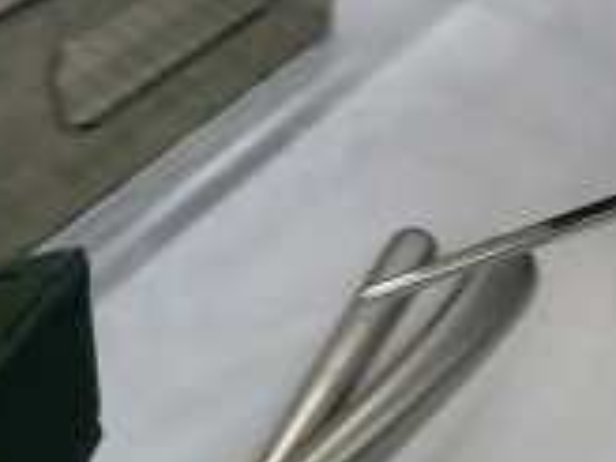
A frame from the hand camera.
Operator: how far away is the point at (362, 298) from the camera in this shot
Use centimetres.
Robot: 22 cm
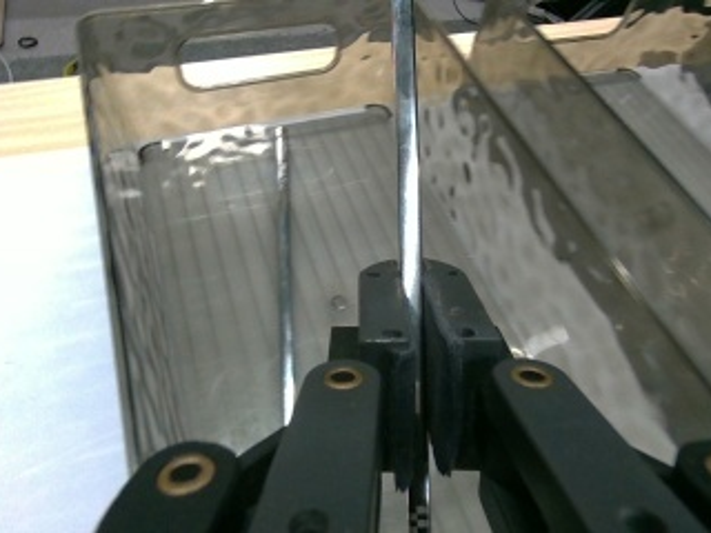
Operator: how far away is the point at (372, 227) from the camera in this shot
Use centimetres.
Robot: 25 cm
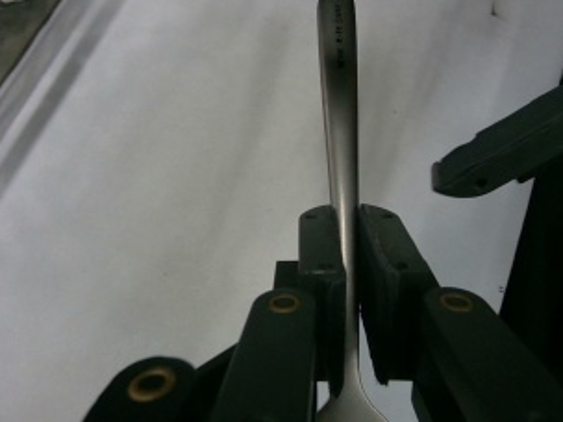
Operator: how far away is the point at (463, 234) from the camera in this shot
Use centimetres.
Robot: 18 cm
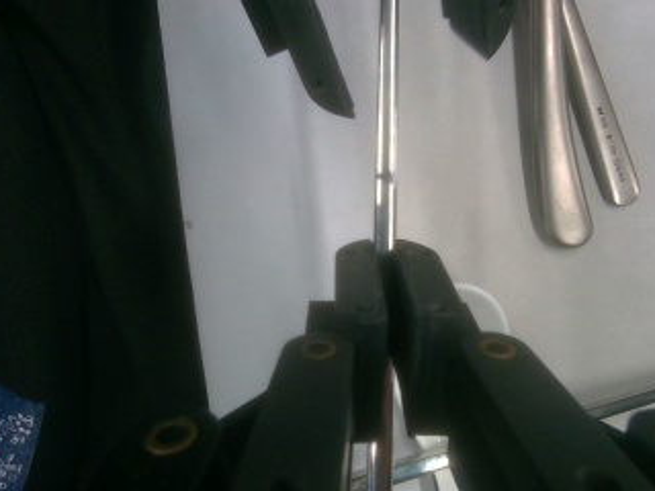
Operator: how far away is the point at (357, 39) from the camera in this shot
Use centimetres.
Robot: 17 cm
